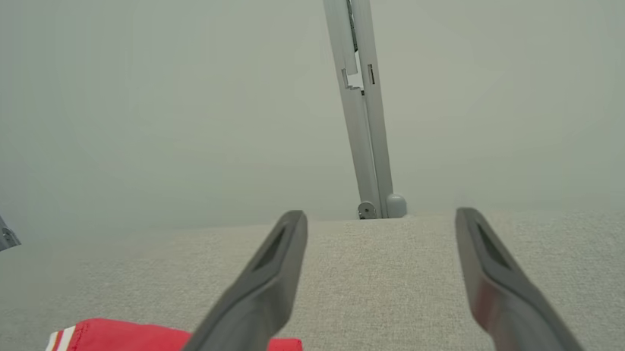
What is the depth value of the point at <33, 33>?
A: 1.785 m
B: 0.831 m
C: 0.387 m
B
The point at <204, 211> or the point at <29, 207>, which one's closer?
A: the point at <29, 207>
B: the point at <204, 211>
B
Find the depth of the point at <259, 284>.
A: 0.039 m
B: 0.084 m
B
